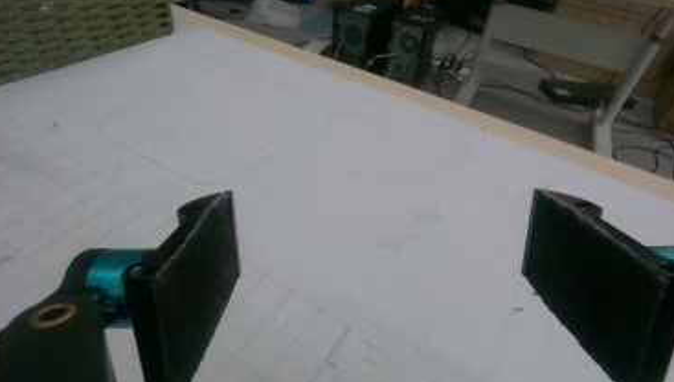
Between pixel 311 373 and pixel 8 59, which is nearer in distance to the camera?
pixel 311 373

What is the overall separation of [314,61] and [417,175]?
0.816 feet

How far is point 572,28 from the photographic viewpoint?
1560 mm

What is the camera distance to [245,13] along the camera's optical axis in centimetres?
251.3

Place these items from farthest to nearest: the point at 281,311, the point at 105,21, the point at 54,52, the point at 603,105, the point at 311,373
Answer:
the point at 603,105, the point at 105,21, the point at 54,52, the point at 281,311, the point at 311,373

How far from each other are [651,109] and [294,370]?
2493mm

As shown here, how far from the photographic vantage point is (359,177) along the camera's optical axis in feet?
1.035

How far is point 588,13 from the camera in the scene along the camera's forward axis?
203.2 centimetres

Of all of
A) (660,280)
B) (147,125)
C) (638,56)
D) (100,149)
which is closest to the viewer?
(660,280)

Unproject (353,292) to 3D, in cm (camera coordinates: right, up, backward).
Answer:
(1.0, -6.0, -23.3)

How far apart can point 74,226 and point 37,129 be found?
12.8cm

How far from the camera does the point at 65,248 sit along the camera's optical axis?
236 mm

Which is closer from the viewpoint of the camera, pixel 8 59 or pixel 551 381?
pixel 551 381

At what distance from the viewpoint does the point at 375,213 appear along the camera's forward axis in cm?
28.6

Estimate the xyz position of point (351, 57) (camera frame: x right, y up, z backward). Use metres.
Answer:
(0.062, 0.562, -1.695)

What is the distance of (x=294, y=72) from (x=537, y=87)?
2020 millimetres

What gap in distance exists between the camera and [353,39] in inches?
64.79

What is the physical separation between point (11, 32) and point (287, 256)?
335mm

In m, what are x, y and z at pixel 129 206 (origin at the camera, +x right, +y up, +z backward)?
(-0.139, -0.010, -0.267)

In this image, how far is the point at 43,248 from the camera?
0.234 meters

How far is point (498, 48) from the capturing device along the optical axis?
2479 millimetres

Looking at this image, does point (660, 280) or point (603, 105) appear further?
point (603, 105)

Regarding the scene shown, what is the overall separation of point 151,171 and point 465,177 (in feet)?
0.807
